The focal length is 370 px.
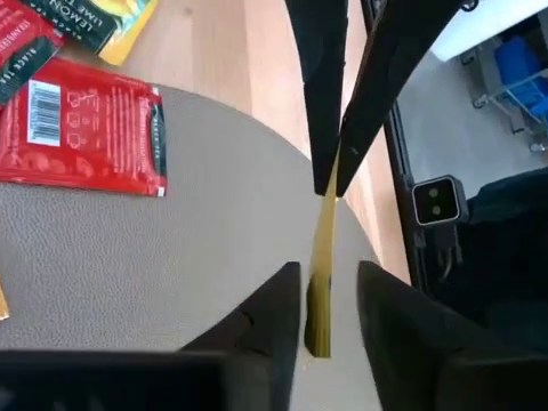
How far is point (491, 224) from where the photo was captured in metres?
0.362

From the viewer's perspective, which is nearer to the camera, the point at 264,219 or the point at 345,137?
the point at 345,137

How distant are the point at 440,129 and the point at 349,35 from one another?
2464 millimetres

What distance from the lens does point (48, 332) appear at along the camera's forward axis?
15.6cm

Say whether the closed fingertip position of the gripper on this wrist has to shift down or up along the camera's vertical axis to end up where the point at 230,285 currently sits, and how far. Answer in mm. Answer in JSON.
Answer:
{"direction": "down", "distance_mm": 27}

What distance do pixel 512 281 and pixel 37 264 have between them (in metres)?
0.388

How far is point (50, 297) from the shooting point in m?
0.160

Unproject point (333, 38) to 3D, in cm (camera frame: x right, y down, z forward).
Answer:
(1.6, -4.5, 10.0)

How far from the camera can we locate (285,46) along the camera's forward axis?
1.051 feet

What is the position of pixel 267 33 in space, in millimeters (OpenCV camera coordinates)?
(-5, -143, 308)

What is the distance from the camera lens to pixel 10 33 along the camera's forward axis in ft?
0.563

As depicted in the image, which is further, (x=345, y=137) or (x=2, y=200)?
(x=2, y=200)

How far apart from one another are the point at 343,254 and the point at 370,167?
10.7 cm

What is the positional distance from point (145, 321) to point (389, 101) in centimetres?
15.1

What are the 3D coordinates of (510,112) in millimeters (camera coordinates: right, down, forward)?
(2413, -949, 3612)

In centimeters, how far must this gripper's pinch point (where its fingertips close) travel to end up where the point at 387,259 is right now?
24.9

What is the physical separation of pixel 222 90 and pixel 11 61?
12.0 centimetres

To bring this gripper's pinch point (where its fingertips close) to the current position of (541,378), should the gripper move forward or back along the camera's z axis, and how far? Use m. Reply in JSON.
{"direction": "back", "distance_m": 0.075}

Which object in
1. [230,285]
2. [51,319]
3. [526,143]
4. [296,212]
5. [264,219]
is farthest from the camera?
[526,143]

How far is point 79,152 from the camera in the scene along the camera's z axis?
179mm

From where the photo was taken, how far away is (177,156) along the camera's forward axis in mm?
220

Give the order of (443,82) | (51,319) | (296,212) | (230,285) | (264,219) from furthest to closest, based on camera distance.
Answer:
1. (443,82)
2. (296,212)
3. (264,219)
4. (230,285)
5. (51,319)

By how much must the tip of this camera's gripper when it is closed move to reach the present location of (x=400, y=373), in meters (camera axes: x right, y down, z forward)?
(0.007, 0.012, -0.041)

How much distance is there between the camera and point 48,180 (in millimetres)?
169

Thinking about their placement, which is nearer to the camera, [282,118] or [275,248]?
[275,248]

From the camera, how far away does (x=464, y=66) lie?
3272 millimetres
